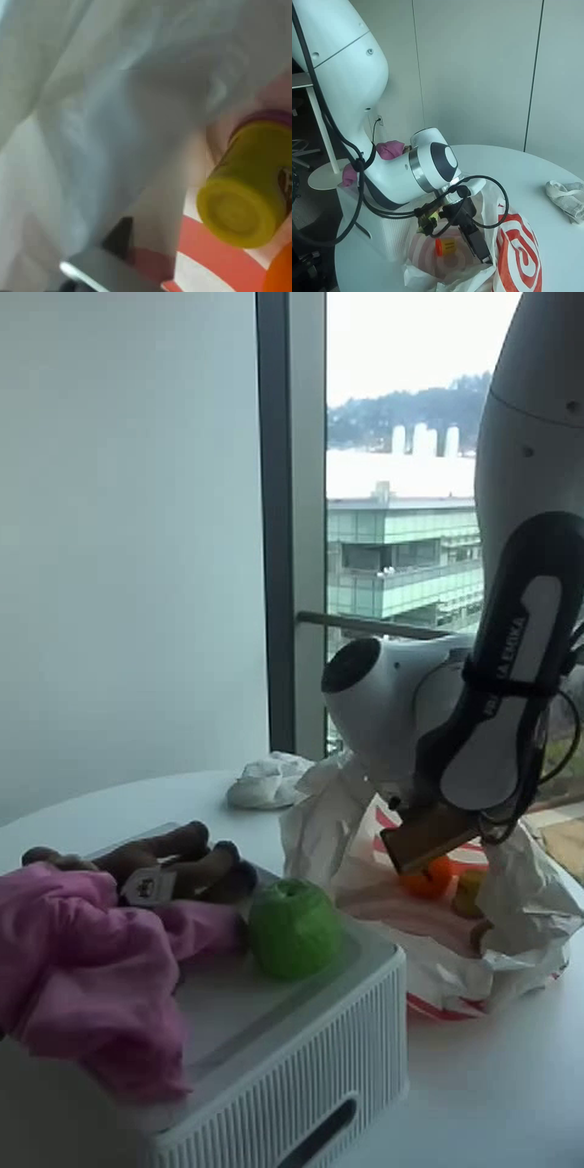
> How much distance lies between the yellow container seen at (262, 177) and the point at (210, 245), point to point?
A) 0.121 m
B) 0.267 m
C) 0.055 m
A
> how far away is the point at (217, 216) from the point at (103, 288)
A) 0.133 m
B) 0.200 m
A
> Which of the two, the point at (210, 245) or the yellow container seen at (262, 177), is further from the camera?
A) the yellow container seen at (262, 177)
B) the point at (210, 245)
B
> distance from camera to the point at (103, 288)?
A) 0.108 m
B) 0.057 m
A
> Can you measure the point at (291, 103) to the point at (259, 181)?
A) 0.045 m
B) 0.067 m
A
